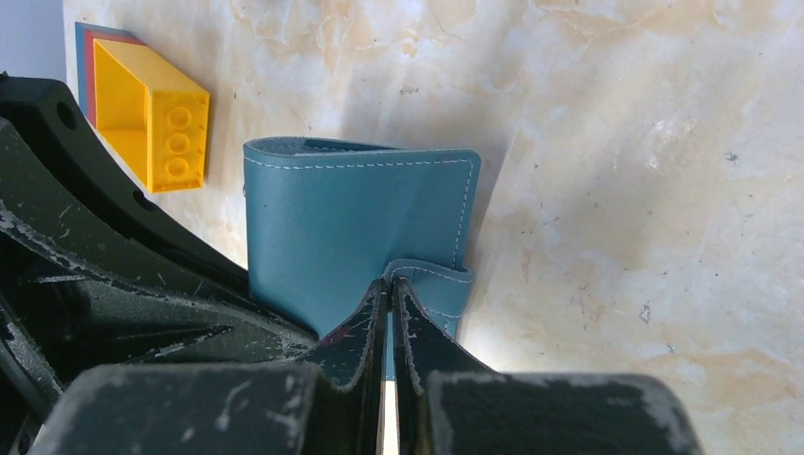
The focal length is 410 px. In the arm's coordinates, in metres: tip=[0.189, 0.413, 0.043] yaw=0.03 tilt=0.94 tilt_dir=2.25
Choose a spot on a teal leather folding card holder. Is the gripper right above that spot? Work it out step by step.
Teal leather folding card holder: at (358, 208)
Going straight down, the gripper lands at: (435, 270)
Gap right in the picture ≈ -0.002 m
Gap up in the picture ≈ 0.030 m
Picture right, in the arm's axes = (cos(yaw), sin(yaw)) = (cos(0.03), sin(0.03)) = (1.000, 0.030)
Picture up, in the arm's axes = (-sin(yaw), cos(yaw)) = (-0.030, 1.000)
Move = gap right × picture right + gap up × picture up = -0.002 × (1.000, 0.030) + 0.030 × (-0.030, 1.000) = (-0.003, 0.030) m
Goal = tip + move = (0.189, 0.413) + (-0.003, 0.030) = (0.186, 0.443) m
Distance to move = √((-0.003)² + 0.030²) = 0.030 m
Lined up (within 0.02 m)? 0.030 ≥ 0.02, so no
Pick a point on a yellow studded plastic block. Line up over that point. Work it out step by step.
Yellow studded plastic block: at (152, 103)
Going straight down, the gripper lands at: (435, 270)
Gap right in the picture ≈ -0.159 m
Gap up in the picture ≈ 0.075 m
Picture right, in the arm's axes = (cos(yaw), sin(yaw)) = (cos(0.03), sin(0.03)) = (1.000, 0.030)
Picture up, in the arm's axes = (-sin(yaw), cos(yaw)) = (-0.030, 1.000)
Move = gap right × picture right + gap up × picture up = -0.159 × (1.000, 0.030) + 0.075 × (-0.030, 1.000) = (-0.161, 0.070) m
Goal = tip + move = (0.189, 0.413) + (-0.161, 0.070) = (0.028, 0.483) m
Distance to move = √((-0.161)² + 0.070²) = 0.176 m
Lined up before the move (within 0.02 m)? 0.176 ≥ 0.02, so no
